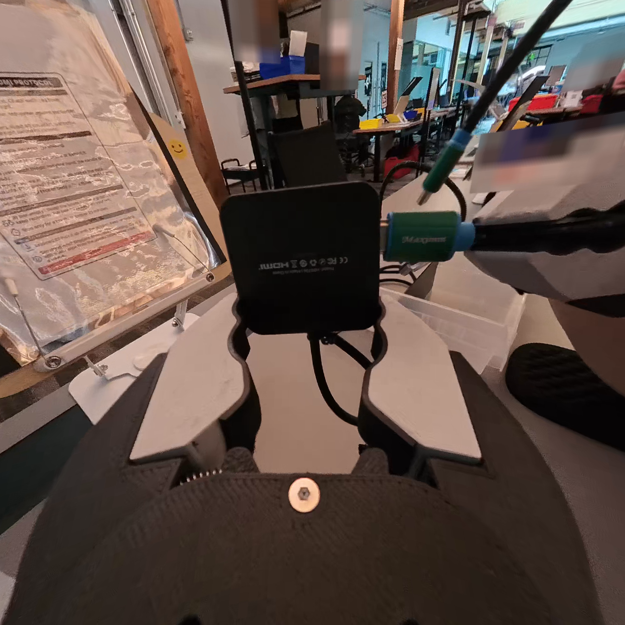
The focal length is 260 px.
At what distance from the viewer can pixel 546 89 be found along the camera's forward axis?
340.7 centimetres

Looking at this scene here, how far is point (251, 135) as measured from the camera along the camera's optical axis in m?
1.76

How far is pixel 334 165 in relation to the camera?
1.15 meters

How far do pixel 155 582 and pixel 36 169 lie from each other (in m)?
0.39

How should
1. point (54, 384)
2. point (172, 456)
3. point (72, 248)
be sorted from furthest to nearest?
point (54, 384) > point (72, 248) > point (172, 456)

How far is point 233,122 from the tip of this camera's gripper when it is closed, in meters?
5.80

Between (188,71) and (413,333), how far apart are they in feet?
10.70

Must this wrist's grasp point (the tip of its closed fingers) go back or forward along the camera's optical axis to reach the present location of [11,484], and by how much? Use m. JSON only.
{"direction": "forward", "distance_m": 0.164}

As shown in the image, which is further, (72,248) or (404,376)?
(72,248)

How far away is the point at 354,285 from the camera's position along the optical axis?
112mm

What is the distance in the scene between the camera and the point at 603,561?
0.708ft

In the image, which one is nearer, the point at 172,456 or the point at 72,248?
the point at 172,456

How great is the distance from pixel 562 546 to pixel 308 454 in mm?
290

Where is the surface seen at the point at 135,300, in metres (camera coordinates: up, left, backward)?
(0.015, 0.219, -0.324)

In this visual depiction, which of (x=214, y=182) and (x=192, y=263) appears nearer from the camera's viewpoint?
(x=192, y=263)

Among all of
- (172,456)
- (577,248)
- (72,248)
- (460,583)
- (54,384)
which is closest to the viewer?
(460,583)

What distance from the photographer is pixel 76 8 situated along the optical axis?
0.921ft

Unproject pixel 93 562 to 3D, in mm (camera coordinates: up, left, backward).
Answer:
(-40, 35, -42)

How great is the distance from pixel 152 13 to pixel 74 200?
2.99 metres

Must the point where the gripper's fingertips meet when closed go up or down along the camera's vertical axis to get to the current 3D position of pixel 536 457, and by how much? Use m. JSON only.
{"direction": "down", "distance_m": 0.042}

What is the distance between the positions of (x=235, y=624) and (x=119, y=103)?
17.92 inches

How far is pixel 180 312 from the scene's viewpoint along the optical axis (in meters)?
0.46

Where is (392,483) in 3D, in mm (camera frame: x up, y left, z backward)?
(-34, -16, -51)

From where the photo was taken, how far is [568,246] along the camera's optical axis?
0.10 metres

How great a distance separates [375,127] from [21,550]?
486.9cm

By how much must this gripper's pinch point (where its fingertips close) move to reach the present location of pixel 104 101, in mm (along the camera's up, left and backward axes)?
(233, 238, -157)

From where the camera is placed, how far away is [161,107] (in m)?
3.68
